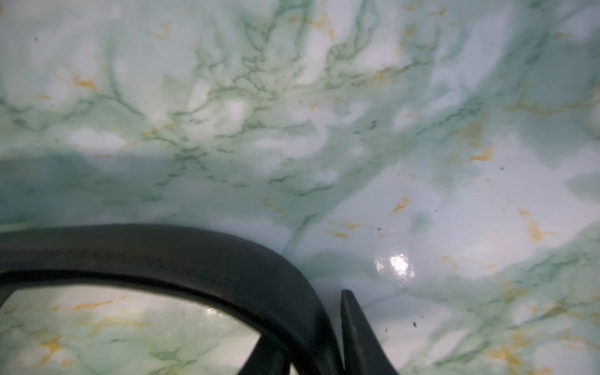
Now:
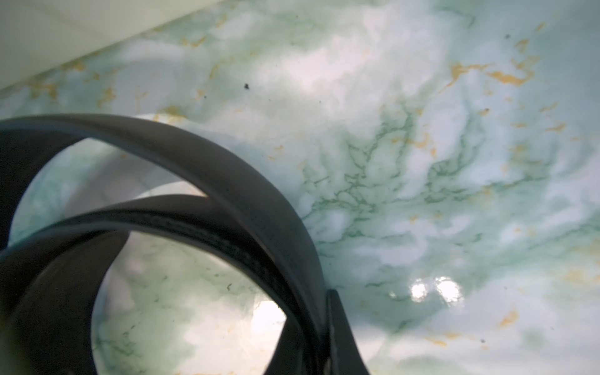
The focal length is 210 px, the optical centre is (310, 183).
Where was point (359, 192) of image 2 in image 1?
[258, 77]
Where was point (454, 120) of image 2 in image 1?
out of view
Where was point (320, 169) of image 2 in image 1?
[214, 50]
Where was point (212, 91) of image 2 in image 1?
out of view
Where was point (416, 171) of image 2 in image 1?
[315, 54]
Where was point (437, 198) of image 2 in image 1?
[335, 84]
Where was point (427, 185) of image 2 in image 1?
[326, 69]
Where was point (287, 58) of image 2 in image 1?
out of view
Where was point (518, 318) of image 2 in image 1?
[409, 203]
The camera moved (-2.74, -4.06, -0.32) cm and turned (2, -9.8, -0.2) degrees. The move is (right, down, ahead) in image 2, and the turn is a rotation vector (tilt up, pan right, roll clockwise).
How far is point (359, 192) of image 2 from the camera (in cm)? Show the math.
Match in image 1: (258, 77)
Lens distortion: small, but non-square pixels can throw off triangulation
Depth by eye ≈ 9.2 cm
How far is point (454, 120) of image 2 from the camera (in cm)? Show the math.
Match in image 1: out of view, so can't triangulate
Depth by eye ≈ 8.3 cm
